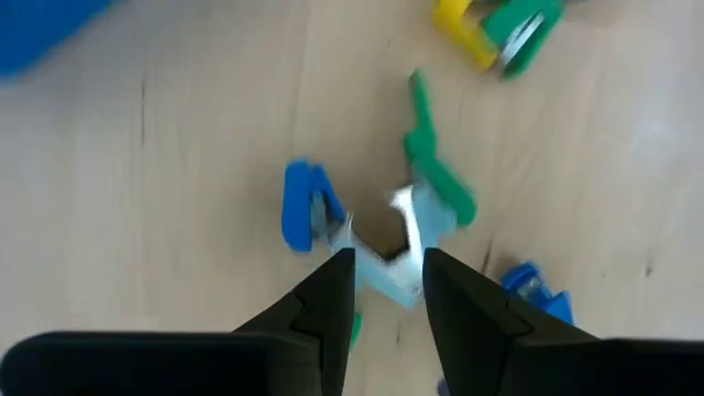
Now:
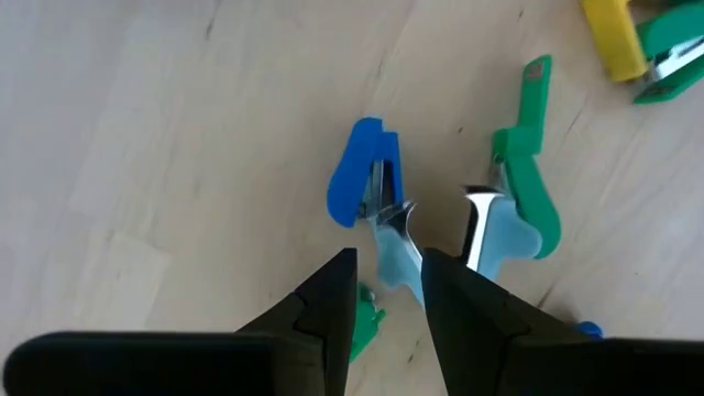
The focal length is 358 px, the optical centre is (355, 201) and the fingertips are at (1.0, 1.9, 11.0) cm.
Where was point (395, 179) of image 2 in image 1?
[332, 202]
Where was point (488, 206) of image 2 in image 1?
[411, 199]
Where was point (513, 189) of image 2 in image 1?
[428, 179]
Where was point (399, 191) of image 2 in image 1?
[339, 210]
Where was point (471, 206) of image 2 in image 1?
[397, 207]
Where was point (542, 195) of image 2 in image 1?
[451, 180]
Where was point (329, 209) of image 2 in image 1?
[286, 240]
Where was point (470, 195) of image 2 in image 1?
[394, 198]
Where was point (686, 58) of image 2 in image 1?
[523, 37]
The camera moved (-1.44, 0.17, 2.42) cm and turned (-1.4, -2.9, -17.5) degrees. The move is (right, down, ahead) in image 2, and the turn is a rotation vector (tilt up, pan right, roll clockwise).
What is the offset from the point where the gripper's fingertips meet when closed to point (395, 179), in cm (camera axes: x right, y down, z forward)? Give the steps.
In image 1: (332, 202)
Lens distortion: small
Without the rotation = (332, 202) rotated by (1.4, 2.9, 17.5) degrees = (352, 189)
Shift in x = 352 - 395 = -43 px
Pixels from centre = 352 - 355 = -3 px
Depth = (focal length * move right - pixels from centre * move ahead) / shift = (358 * (-1.44) - (-3) * 2.42) / (-43) = (-515.52 - (-7.26)) / (-43) = -508.26 / (-43) = 11.8 cm
Right of the camera = (x - centre x) * depth / focal length = (395 - 355) * 11.8 / 358 = 1.3 cm
Down from the camera = (y - centre y) * depth / focal length = (179 - 201) * 11.8 / 358 = -0.7 cm
Offset = (right, down, depth) - fingertips = (1.3, -0.7, 11.8) - (1.0, 1.9, 11.0) = (0.3, -2.6, 0.8) cm
Between the fingers? no
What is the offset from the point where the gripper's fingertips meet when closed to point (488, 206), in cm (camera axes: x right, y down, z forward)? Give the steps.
In image 1: (411, 199)
Lens distortion: small
Without the rotation = (411, 199) rotated by (1.4, 2.9, 17.5) degrees = (429, 210)
Shift in x = 429 - 488 = -59 px
Pixels from centre = 429 - 355 = 74 px
Depth = (focal length * move right - pixels from centre * move ahead) / shift = (358 * (-1.44) - 74 * 2.42) / (-59) = (-515.52 - 179.08) / (-59) = -694.6 / (-59) = 11.8 cm
Right of the camera = (x - centre x) * depth / focal length = (488 - 355) * 11.8 / 358 = 4.4 cm
Down from the camera = (y - centre y) * depth / focal length = (206 - 201) * 11.8 / 358 = 0.2 cm
Offset = (right, down, depth) - fingertips = (4.4, 0.2, 11.8) - (1.0, 1.9, 11.0) = (3.4, -1.7, 0.8) cm
Between the fingers? maybe
